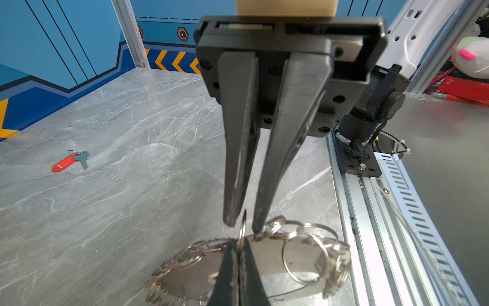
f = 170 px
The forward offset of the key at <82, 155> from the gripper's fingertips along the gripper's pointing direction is 24.9cm.
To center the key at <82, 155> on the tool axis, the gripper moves 31.3cm to the left and 7.8cm down.
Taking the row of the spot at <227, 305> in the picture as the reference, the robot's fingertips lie above it.
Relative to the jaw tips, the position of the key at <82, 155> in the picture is higher.
